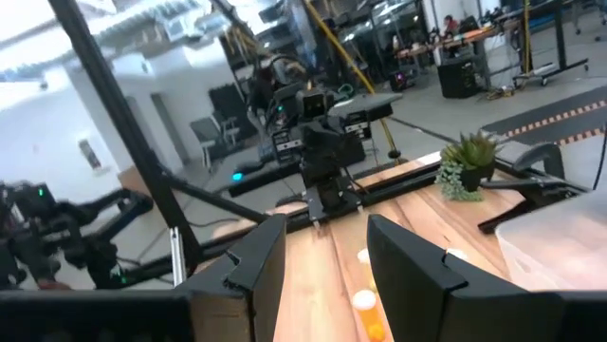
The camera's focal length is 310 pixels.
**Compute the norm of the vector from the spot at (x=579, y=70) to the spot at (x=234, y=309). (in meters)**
5.268

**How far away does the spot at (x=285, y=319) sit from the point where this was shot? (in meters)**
0.468

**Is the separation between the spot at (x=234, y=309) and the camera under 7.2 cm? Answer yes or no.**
yes

